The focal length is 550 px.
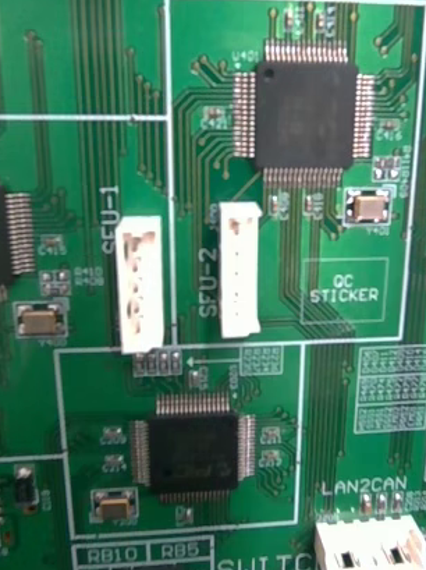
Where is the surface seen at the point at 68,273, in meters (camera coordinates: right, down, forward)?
(-0.014, -0.001, 0.056)

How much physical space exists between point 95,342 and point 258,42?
1.35 inches

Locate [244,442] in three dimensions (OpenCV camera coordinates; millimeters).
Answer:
(4, 18, 63)

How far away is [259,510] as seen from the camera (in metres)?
0.07

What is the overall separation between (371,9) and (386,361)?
1.46 inches

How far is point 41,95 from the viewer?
51 mm

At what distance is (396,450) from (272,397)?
17mm

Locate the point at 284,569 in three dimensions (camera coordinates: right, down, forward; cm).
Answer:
(0.9, 3.5, 6.9)

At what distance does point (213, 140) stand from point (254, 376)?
26 millimetres

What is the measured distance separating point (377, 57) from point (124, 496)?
0.180 ft

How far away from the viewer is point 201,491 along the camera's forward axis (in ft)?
0.21

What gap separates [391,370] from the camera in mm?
62

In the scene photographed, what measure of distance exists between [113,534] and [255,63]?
55 mm

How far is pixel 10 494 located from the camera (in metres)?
0.06

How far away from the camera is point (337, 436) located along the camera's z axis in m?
0.06

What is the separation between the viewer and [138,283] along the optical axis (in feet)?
0.18

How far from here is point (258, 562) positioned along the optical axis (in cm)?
6.9

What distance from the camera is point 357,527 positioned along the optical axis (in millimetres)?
67
